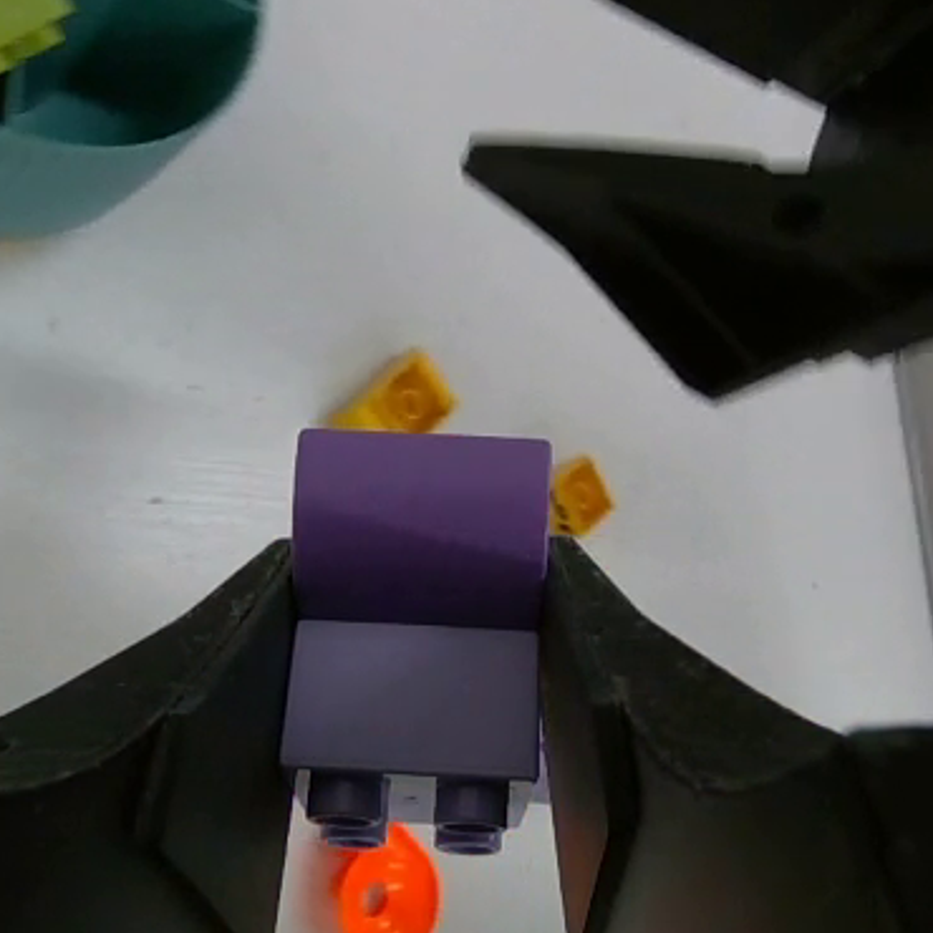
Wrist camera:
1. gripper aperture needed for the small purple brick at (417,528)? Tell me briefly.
Roughly 3.2 centimeters.
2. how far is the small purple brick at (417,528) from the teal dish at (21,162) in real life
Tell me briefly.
I'd say 20.7 centimeters.
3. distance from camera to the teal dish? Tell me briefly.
Estimated at 27.1 centimeters.
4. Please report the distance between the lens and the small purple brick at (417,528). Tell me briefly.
12.4 centimeters, roughly.
